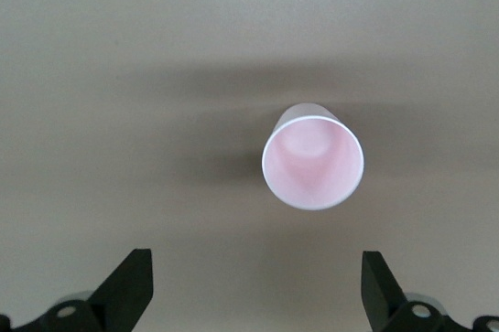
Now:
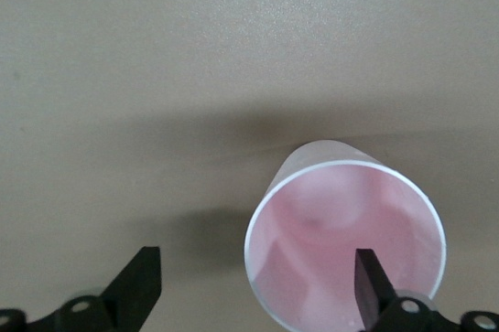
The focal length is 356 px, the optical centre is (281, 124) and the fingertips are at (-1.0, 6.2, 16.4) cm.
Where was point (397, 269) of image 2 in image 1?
[336, 182]
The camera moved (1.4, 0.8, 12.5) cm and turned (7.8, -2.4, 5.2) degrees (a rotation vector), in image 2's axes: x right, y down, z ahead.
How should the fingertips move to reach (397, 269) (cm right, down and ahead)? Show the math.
Same point in image 1: (336, 182)
Lens distortion: too large to triangulate
Depth by eye ≈ 16.1 cm
Right of the camera = (x − centre x) × depth / focal length = (397 − 281) × 16.1 / 356 = 5.2 cm
Down from the camera = (y − centre y) × depth / focal length = (269 − 124) × 16.1 / 356 = 6.6 cm
From the fingertips = (right, down, depth) − fingertips = (5.2, 6.6, 16.1) − (-1.0, 6.2, 16.4) = (6.2, 0.4, -0.3) cm
If I closed now, would that point be between the fingertips? no
